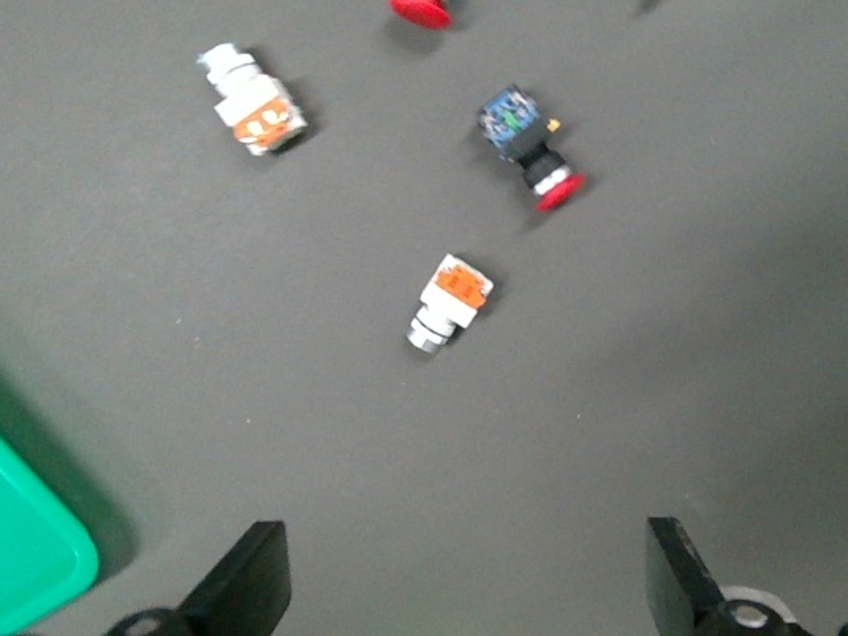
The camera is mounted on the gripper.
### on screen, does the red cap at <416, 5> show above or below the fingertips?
above

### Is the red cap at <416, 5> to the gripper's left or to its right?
left

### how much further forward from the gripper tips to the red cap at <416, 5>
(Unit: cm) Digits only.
22.2

